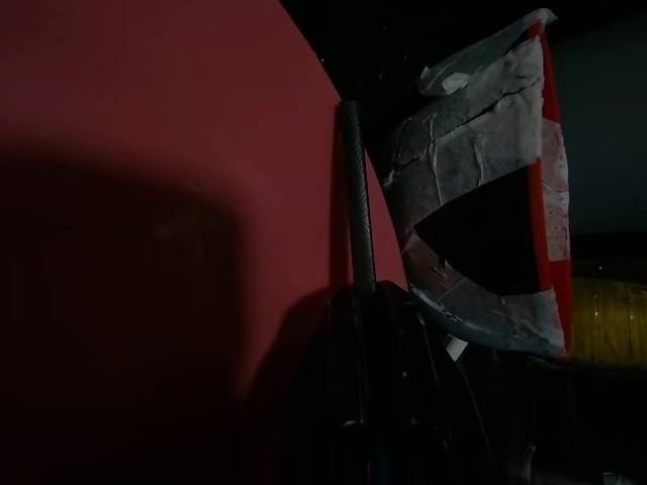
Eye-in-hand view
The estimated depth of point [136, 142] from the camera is 7.7 cm.
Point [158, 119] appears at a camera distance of 8.0 cm.
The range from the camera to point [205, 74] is 8.6 cm.
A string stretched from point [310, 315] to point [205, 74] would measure 6.0 cm.
